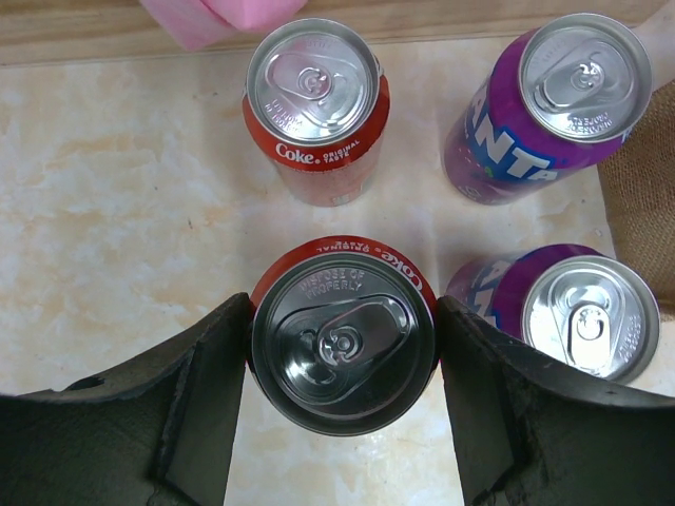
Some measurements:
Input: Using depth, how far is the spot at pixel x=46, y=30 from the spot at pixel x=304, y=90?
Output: 20.5 cm
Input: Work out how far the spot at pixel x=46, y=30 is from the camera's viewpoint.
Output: 25.4 cm
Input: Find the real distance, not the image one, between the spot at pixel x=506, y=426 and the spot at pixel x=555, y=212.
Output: 23.1 cm
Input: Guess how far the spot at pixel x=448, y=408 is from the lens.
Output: 12.7 cm
